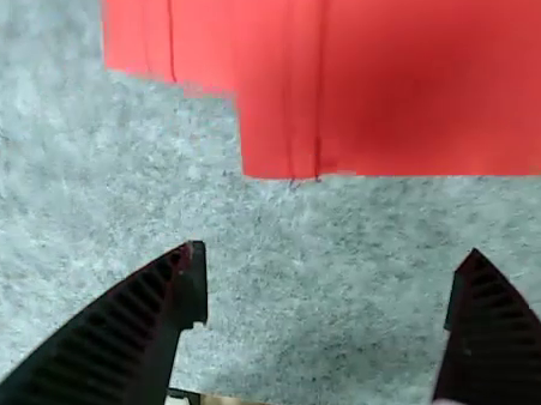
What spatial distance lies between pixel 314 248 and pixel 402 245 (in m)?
0.029

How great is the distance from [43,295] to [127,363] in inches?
4.60

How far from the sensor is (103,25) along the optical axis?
0.136 m

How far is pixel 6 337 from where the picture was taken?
20.6 centimetres

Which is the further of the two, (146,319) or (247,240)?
(247,240)

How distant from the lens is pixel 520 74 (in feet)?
0.494

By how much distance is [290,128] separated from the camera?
0.508ft

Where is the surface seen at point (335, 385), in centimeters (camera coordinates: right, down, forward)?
(2.6, 7.4, 23.2)

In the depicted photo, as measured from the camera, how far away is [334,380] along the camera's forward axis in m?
0.230

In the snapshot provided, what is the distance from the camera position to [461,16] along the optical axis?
0.139 metres

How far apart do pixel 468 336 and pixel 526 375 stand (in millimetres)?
11

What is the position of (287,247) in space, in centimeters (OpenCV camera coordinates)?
(0.6, 1.5, 18.6)

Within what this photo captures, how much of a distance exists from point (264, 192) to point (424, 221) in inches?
2.09

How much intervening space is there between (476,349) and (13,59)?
0.128 m

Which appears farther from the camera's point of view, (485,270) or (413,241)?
(413,241)

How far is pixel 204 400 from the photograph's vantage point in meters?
0.231

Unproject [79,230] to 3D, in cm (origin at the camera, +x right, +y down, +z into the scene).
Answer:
(-6.2, 0.9, 17.6)

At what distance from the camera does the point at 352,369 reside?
0.226 meters

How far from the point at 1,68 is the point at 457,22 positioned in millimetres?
120

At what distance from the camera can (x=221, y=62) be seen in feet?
0.466

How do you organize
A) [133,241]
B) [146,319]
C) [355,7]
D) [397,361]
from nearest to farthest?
[146,319], [355,7], [133,241], [397,361]

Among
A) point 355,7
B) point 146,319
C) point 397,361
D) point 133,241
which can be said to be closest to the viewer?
point 146,319

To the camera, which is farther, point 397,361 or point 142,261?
point 397,361
